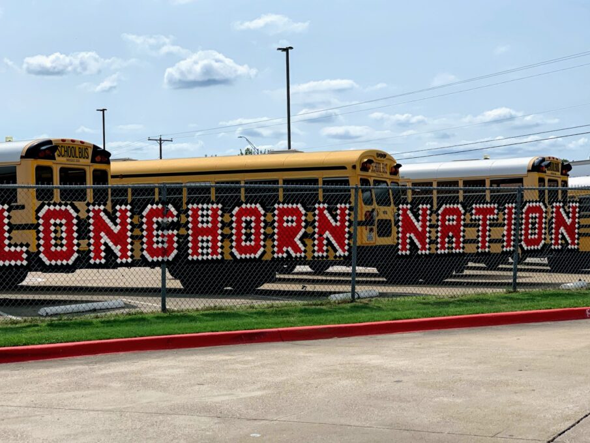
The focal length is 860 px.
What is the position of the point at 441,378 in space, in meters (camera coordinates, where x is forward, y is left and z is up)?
(7.60, -1.29, -1.39)

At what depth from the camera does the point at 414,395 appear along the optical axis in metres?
6.91

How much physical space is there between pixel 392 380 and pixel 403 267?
10692mm

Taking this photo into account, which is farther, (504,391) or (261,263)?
(261,263)

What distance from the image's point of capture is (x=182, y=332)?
1000 centimetres

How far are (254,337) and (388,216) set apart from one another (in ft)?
28.6

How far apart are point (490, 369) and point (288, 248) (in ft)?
18.1

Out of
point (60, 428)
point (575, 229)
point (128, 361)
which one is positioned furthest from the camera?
point (575, 229)

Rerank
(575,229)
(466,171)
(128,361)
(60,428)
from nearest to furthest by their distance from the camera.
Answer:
1. (60,428)
2. (128,361)
3. (575,229)
4. (466,171)

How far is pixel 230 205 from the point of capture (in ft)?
48.6

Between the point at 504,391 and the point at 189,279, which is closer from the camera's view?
the point at 504,391

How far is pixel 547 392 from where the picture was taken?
6951mm

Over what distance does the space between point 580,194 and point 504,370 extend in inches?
611

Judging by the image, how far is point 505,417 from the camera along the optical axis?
242 inches

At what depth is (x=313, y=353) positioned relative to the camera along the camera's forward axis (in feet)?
30.4

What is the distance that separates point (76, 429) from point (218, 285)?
411 inches

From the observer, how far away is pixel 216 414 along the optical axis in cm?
640

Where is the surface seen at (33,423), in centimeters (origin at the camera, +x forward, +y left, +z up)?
(620, 188, -145)

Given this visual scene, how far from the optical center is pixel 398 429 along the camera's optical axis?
5.87m

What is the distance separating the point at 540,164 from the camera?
21.6m

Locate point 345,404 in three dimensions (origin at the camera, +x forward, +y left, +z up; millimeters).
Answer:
(6638, -387, -1413)

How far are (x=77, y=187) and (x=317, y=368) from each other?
4416mm

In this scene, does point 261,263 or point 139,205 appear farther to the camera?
point 261,263
